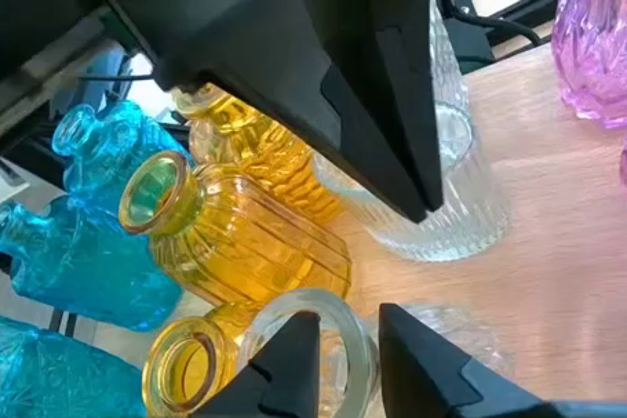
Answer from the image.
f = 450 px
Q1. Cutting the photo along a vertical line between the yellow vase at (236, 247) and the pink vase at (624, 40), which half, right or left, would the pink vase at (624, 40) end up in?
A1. Right.

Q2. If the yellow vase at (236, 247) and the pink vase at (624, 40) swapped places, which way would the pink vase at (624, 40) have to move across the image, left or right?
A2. Left.

